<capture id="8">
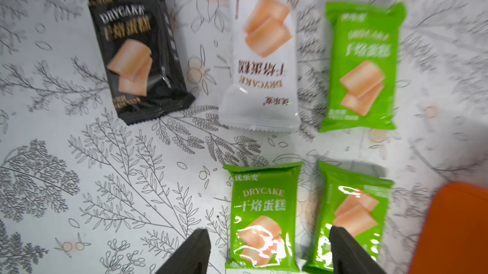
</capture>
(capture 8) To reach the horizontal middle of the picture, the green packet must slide left.
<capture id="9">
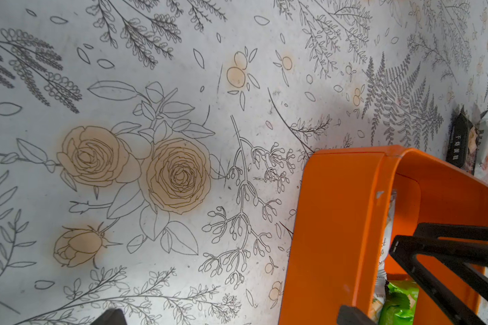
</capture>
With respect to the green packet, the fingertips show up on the left side of the frame.
